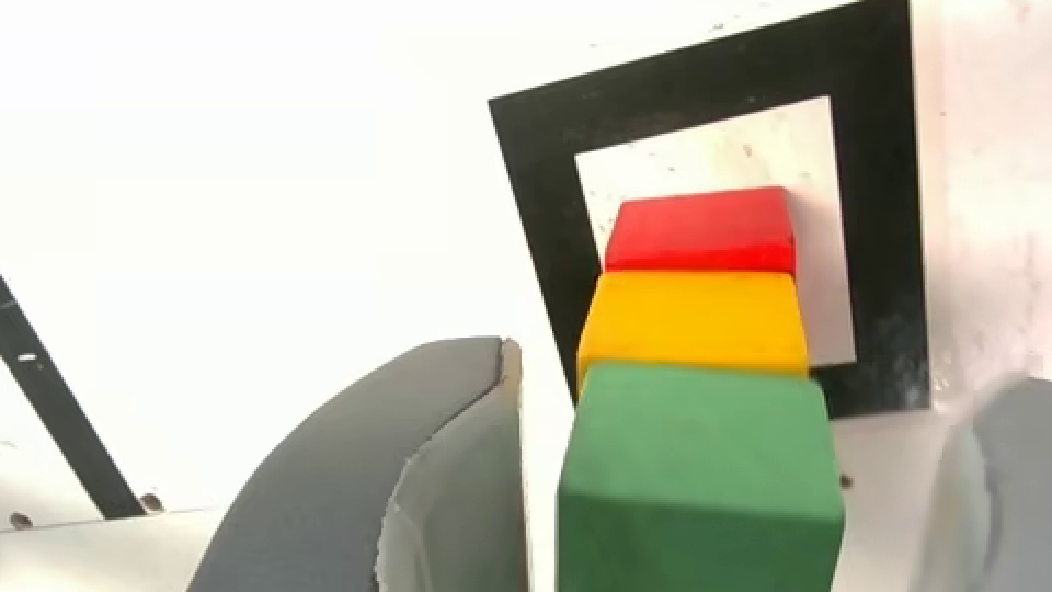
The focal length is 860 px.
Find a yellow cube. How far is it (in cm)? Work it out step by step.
Location: (733, 321)
Opposite edges: (583, 330), (801, 317)
Span in pixels = sqrt((801 - 583)**2 + (330 - 317)**2) = 218 px
Physical span ~ 3.9 cm
Distance = focal length * physical span / span in pixels = 860 * 3.9 / 218 = 15.4 cm
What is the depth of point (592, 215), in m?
0.223
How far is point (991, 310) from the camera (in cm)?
21.4
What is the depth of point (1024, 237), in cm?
20.4
